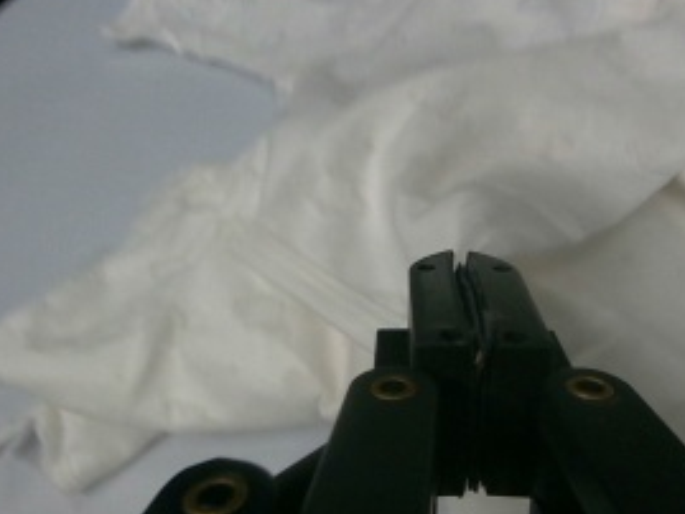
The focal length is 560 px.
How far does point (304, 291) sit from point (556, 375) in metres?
0.107

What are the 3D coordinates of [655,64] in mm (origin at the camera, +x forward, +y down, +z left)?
(185, -68, -110)

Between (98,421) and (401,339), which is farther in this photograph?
(98,421)

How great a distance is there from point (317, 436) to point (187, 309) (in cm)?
5.7

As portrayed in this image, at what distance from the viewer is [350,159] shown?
0.190 meters

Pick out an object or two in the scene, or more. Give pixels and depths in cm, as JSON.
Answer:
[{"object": "cloth", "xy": [576, 131], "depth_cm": 17.4}]

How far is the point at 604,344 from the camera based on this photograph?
12.2cm

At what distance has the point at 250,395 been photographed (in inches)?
6.50

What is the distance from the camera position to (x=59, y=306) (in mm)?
198

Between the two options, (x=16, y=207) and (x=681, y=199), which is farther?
(x=16, y=207)

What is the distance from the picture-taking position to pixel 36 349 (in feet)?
0.616

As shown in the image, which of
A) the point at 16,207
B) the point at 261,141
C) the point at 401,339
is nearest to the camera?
the point at 401,339

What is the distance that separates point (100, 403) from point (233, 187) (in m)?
0.092

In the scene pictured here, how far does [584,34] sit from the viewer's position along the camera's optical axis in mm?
212

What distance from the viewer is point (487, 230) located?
0.147m

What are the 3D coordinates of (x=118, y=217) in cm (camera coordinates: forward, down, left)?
(26.0, -1.7, 9.9)

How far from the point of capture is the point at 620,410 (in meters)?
0.065

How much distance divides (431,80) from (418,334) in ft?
0.430
